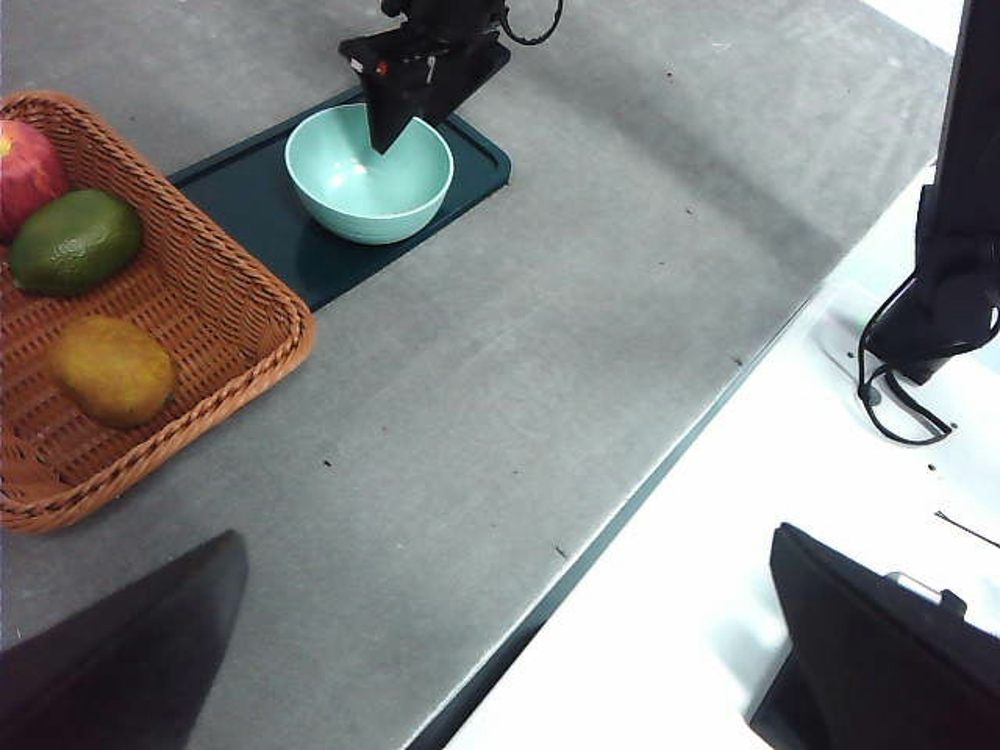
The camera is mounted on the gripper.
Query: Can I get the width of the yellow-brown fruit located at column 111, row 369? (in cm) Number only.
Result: 6.8
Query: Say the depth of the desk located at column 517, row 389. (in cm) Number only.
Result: 50.3
